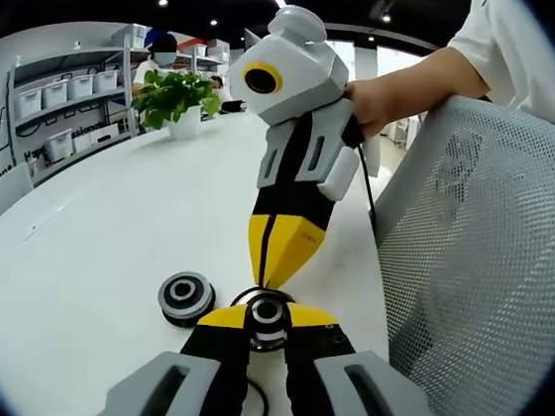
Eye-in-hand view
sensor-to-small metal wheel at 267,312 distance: 12.4 centimetres
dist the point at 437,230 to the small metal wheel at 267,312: 16.6 centimetres
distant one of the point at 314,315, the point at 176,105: the point at 176,105
